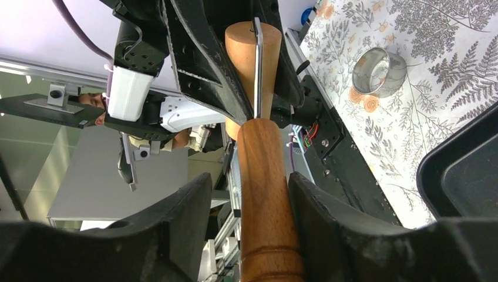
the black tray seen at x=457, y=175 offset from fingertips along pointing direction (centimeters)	7
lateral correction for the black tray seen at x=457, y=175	right
